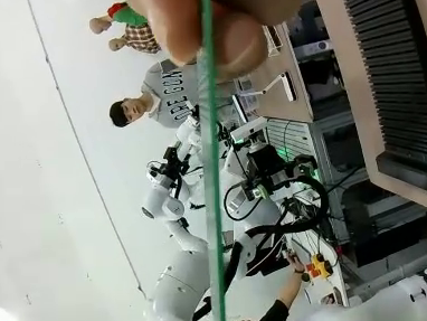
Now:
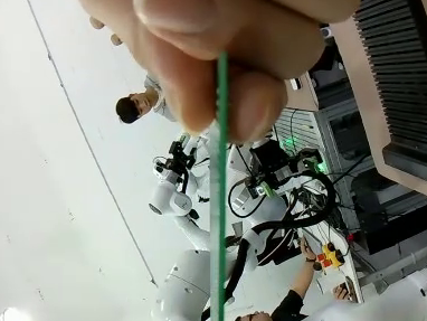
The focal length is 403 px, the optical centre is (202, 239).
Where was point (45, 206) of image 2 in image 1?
[35, 209]
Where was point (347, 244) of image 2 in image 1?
[336, 255]
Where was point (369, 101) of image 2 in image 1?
[365, 110]
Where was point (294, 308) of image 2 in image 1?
[280, 317]
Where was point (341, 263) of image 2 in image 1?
[329, 273]
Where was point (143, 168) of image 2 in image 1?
[135, 178]
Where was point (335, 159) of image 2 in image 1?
[328, 170]
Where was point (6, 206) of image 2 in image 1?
out of view
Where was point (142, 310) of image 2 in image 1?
[128, 317]
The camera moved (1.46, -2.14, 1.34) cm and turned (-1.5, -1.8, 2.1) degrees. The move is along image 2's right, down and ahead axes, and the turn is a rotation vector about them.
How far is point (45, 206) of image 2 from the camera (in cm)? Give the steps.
In image 1: (35, 209)
Lens distortion: too large to triangulate
Estimated depth ≈ 518.4 cm
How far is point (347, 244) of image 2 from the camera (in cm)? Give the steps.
In image 1: (336, 255)
Lens distortion: too large to triangulate
Estimated depth ≈ 185.1 cm
